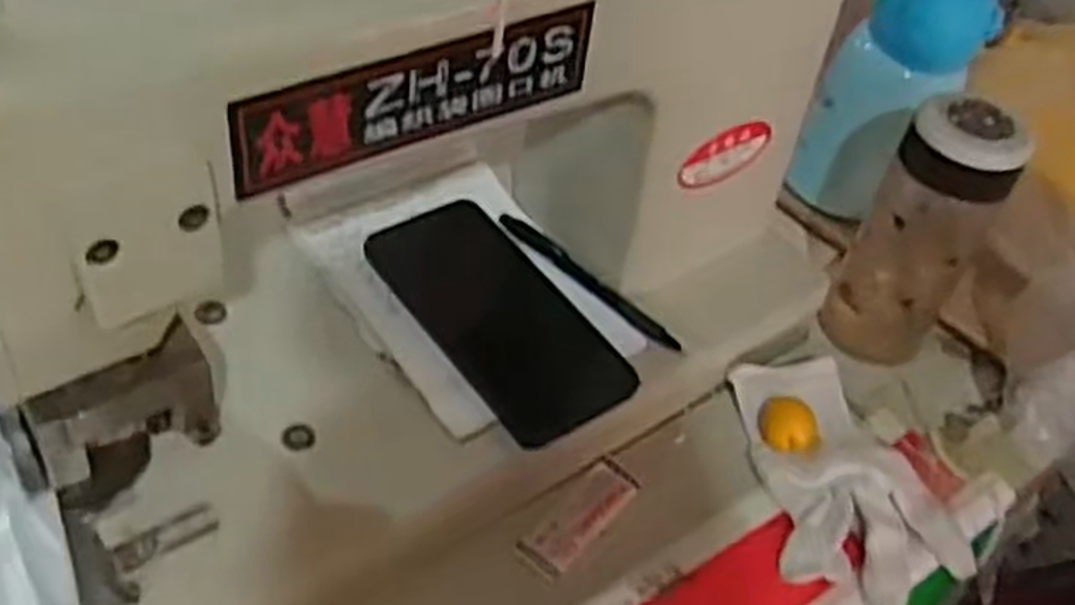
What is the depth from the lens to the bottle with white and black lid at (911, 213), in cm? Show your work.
Opposite edges: (998, 105), (866, 363)
Physical span parallel to the image plane ≈ 17.5 cm
Apparent span = √((998 − 866)² + (363 − 105)²) = 290 px
Focal length ≈ 1050 px
Distance = focal length × physical span / apparent span = 1050 × 17.5 / 290 = 63.4 cm
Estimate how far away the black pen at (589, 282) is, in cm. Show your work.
Opposite edges: (501, 215), (679, 352)
Physical span parallel to the image plane ≈ 13.1 cm
Apparent span = √((679 − 501)² + (352 − 215)²) = 225 px
Distance = focal length × physical span / apparent span = 1050 × 13.1 / 225 = 61.1 cm
